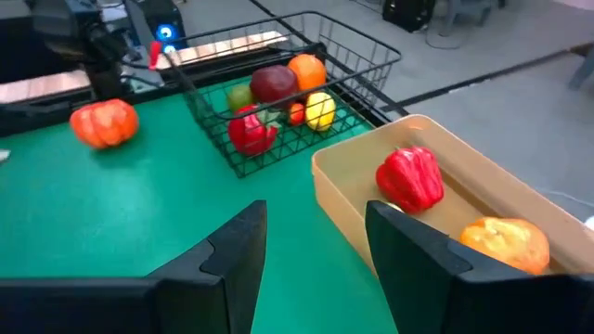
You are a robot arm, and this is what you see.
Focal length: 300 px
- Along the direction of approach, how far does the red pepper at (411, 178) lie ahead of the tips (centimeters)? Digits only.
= 21.9
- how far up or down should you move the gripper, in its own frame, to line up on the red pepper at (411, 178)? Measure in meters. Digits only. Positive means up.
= -0.079
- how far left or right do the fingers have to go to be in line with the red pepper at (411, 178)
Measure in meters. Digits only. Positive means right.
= 0.121
